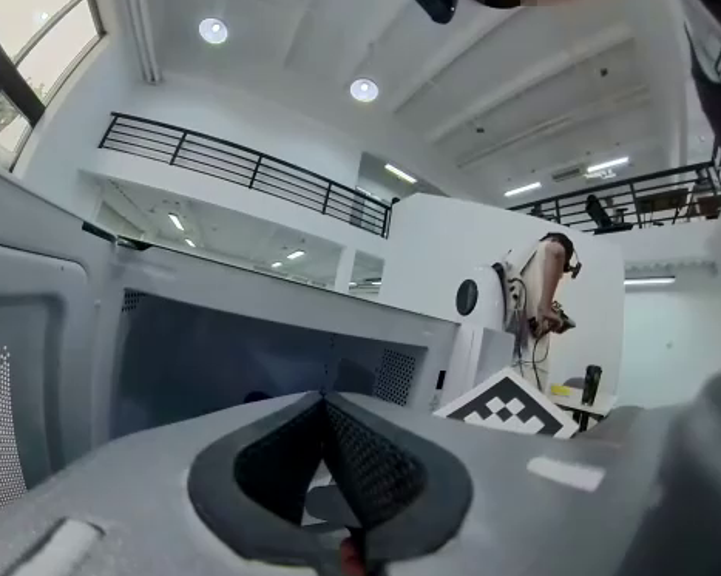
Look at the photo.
In this image, is the point at 414,91 over 9 meters away from the camera? (yes/no)
No
How much distance separates the camera from the point at 332,213?
The camera is 4.57 meters from the point at 332,213.
How far is the point at 399,272 from where the picture was taken?
I'd say 4.33 meters.
how far away is the point at 357,226 from the camera in this shot
It's roughly 4.81 meters from the lens.
